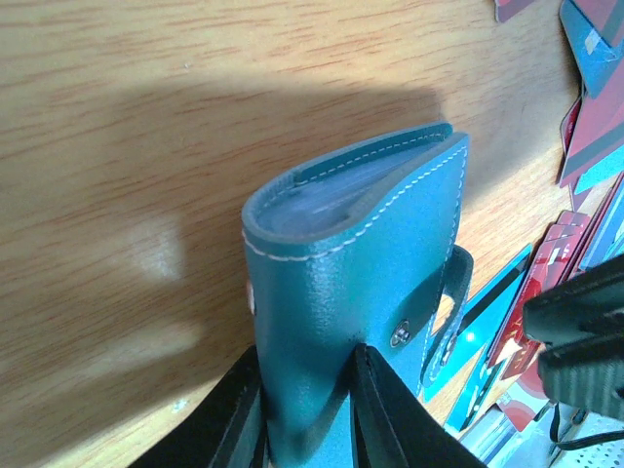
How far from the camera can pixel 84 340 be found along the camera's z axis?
0.070 metres

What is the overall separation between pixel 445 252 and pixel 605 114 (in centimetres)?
13.0

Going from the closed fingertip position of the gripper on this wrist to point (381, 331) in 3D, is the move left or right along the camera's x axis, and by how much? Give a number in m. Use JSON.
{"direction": "right", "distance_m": 0.017}

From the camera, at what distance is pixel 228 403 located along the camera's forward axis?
2.57 inches

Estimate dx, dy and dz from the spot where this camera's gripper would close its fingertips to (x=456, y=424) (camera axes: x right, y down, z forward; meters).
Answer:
(0.096, 0.093, 0.153)

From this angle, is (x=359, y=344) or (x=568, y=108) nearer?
(x=359, y=344)

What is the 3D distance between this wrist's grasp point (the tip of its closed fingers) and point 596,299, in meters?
0.082

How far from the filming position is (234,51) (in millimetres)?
65

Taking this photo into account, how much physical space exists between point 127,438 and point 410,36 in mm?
112

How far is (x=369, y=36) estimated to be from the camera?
80 millimetres

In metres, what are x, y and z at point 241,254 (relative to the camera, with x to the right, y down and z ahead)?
(-0.015, 0.005, 0.084)

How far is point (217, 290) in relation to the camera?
84mm

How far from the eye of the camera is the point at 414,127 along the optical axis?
0.096 metres

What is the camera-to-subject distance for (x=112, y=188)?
6.2 centimetres

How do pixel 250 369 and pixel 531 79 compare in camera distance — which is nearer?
pixel 250 369

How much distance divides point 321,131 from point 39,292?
2.37 inches

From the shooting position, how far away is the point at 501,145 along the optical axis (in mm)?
134

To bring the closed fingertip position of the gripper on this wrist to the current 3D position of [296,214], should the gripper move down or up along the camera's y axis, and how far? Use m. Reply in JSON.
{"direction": "up", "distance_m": 0.037}

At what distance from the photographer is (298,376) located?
7.1cm

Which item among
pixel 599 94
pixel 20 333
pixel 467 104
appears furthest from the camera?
pixel 599 94

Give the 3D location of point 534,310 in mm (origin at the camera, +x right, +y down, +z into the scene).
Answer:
(67, 24, 112)

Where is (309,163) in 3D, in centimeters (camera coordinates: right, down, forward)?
(0.0, -1.4, 7.8)

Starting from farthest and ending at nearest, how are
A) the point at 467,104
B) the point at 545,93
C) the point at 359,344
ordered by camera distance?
the point at 545,93 → the point at 467,104 → the point at 359,344

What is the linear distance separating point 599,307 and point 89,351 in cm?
13.0

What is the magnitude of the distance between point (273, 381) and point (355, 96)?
0.062m

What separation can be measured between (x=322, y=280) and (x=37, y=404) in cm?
5.7

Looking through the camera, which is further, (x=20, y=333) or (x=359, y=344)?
(x=359, y=344)
